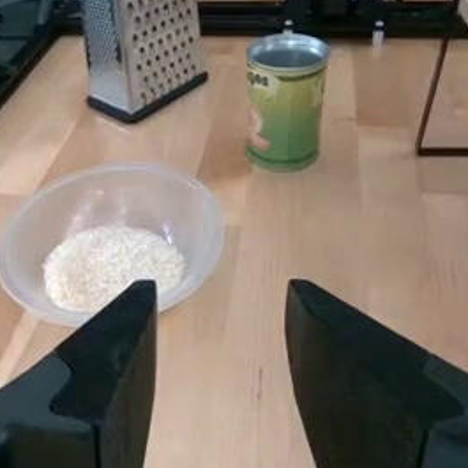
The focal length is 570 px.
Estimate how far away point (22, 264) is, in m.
0.410
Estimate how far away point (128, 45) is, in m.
0.552
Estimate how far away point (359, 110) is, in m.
0.573
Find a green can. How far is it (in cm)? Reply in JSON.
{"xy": [288, 57], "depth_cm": 48.1}
